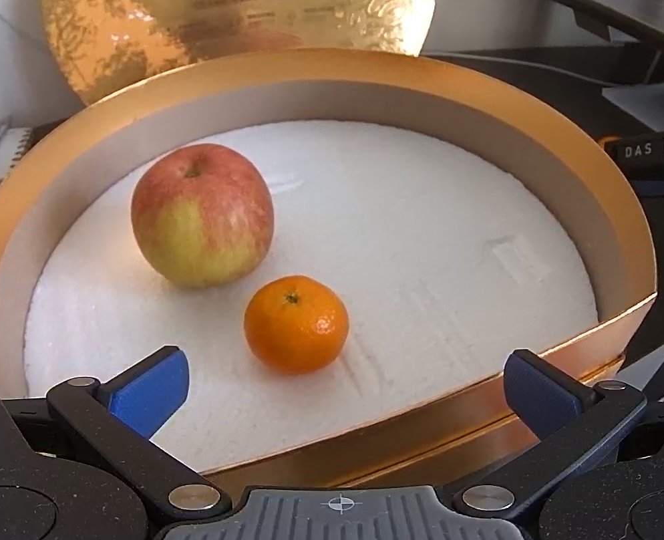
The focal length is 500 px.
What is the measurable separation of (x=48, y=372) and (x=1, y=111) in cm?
37.5

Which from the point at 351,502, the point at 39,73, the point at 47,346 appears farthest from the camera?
the point at 39,73

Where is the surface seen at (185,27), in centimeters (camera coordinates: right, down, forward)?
(-12.3, -19.9, 36.6)

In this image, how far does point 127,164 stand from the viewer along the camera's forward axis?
0.353 meters

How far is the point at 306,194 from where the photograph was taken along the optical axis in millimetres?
337

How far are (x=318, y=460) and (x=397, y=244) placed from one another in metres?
0.179

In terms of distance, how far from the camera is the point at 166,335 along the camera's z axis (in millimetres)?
252

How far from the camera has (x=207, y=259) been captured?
9.56 inches

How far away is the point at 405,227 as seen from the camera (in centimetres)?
31.2

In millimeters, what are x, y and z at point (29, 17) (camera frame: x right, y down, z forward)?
(-311, -250, 391)

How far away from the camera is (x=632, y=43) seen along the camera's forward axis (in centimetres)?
51.6

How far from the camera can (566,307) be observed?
0.261 meters

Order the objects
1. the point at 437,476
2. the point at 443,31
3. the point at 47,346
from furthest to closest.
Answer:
the point at 443,31, the point at 47,346, the point at 437,476

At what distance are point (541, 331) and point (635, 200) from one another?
0.283 ft

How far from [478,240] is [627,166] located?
0.342ft

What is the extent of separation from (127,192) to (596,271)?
322mm

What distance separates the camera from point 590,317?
0.255m

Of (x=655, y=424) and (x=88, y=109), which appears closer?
(x=655, y=424)

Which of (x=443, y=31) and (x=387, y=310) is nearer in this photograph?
(x=387, y=310)

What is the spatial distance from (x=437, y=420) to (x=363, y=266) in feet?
0.469

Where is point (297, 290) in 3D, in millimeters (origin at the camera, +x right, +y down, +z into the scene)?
(-15, 9, 223)

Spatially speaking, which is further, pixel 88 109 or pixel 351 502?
pixel 88 109

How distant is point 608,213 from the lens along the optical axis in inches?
9.91
